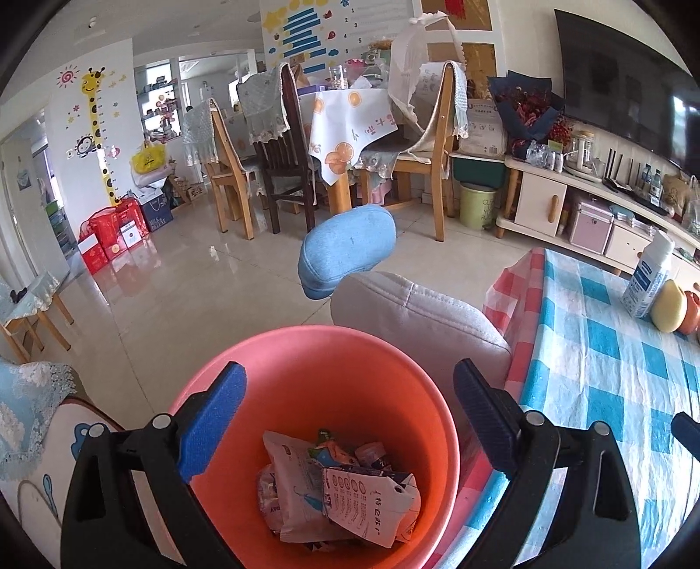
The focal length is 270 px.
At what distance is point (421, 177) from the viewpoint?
1.654 metres

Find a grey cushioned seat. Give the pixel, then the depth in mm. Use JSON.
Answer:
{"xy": [420, 310], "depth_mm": 294}

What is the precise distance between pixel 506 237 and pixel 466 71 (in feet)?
3.345

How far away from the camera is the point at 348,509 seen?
0.577ft

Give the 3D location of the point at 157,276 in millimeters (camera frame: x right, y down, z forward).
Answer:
(-1235, -84, 1385)

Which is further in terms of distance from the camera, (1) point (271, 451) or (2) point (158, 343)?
(2) point (158, 343)

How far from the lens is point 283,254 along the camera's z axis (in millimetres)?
1362

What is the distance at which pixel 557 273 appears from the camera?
329 mm

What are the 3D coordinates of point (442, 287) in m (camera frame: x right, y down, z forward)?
(0.365, -0.008, 1.041)

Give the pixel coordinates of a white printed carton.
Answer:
[372,507]

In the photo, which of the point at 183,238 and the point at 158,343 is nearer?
the point at 158,343

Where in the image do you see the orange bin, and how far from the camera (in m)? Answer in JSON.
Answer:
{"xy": [306, 350], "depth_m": 0.222}

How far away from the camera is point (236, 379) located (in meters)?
0.098

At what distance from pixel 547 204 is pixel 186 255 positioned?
2129 millimetres

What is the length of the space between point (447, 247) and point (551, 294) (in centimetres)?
102.6

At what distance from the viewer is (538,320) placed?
0.849 ft

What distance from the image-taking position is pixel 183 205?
255.9cm

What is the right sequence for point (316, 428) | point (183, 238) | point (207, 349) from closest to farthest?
point (316, 428)
point (207, 349)
point (183, 238)

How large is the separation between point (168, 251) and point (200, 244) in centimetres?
30.7

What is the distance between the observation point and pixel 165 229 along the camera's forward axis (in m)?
2.099
